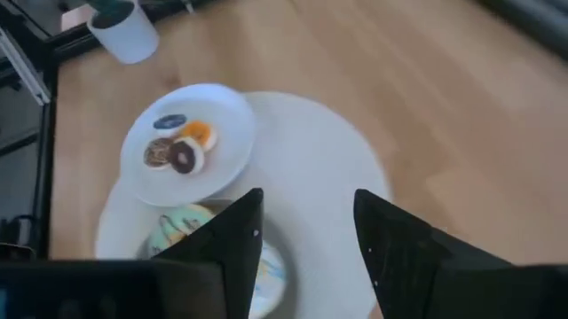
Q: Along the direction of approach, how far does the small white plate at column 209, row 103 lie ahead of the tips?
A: Approx. 346mm.
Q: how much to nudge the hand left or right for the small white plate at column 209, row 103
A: 123mm left.
